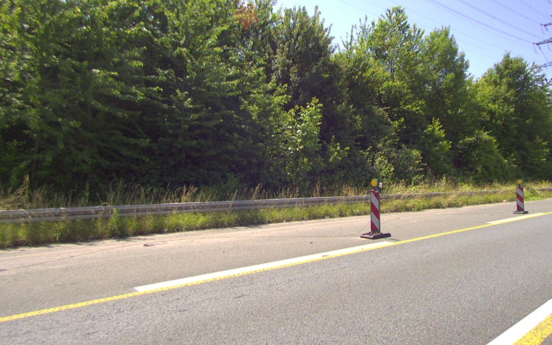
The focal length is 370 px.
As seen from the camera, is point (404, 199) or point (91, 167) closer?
point (91, 167)

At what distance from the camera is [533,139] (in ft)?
139

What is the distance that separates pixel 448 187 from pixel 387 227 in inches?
491

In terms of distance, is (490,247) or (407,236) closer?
(490,247)

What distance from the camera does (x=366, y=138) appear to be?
2452 centimetres

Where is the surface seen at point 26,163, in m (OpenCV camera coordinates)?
(-7.86, -0.26, 12.09)

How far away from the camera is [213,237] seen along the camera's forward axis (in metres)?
9.75

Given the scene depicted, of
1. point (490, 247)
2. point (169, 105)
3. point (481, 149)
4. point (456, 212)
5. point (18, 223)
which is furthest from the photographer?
point (481, 149)

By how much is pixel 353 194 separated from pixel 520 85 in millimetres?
39913

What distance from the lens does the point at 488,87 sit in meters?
41.0

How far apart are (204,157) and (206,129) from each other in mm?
1621

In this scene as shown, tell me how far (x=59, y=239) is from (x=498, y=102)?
4266 cm

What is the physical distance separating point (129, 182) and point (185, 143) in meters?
2.53

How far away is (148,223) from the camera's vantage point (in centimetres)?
1052

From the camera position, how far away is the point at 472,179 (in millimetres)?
28014

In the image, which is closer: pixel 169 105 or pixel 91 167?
pixel 91 167

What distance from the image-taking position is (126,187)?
47.3 ft

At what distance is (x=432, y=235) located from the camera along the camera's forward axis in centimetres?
964

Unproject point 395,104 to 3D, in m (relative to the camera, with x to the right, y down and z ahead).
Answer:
(9.10, -4.95, 28.12)

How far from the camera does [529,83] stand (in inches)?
1710

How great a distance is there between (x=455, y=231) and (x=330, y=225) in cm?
371

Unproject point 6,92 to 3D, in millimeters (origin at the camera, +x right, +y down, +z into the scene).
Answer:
(-9552, -2735, 13700)

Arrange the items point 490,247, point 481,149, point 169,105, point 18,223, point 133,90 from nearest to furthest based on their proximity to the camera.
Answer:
1. point 490,247
2. point 18,223
3. point 133,90
4. point 169,105
5. point 481,149
